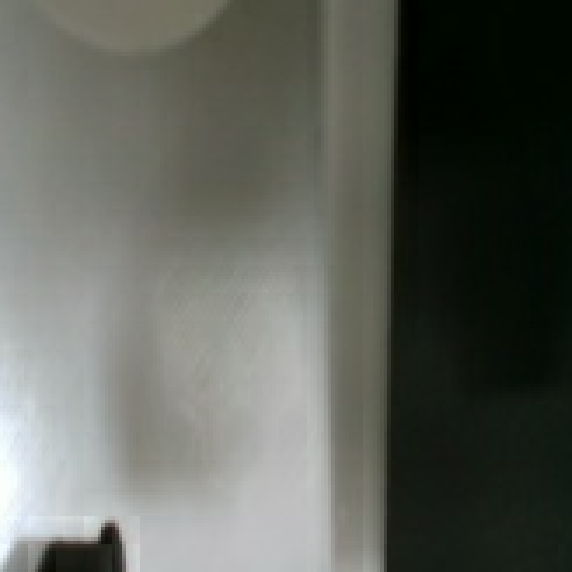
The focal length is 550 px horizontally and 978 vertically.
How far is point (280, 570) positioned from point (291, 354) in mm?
27

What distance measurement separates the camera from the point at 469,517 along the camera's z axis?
107 mm

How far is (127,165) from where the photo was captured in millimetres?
90

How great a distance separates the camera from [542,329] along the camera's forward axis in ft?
0.323

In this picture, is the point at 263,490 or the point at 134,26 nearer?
the point at 134,26

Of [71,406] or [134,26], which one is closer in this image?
[134,26]

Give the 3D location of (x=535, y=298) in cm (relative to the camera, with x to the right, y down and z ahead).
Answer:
(4.5, 0.1, 9.7)

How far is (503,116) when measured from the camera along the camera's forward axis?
0.090m

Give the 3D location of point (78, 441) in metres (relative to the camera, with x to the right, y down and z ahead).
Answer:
(-0.037, 0.016, 0.102)

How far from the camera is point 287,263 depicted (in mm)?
94

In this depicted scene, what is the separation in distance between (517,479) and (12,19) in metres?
0.099

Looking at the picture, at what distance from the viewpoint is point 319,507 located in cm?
10.5

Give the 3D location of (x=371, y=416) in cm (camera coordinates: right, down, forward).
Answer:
(1.6, 1.4, 10.1)

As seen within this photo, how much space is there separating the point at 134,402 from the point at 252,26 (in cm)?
4.3

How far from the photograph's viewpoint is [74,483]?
10.4 cm

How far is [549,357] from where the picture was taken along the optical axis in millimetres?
100

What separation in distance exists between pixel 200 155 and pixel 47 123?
2.4 centimetres

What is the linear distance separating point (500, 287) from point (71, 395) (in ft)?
0.252

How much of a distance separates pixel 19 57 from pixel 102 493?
0.045m

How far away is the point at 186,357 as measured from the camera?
0.098 meters
